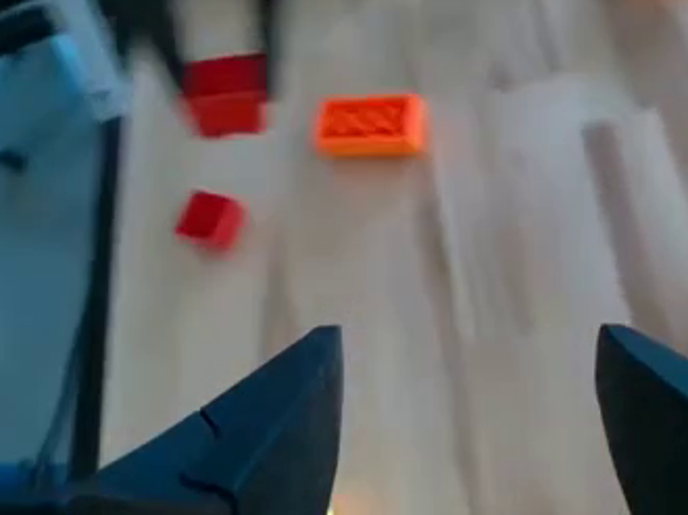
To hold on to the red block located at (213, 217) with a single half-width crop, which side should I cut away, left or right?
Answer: Right.
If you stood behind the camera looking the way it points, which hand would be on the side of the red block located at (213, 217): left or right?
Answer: Left.
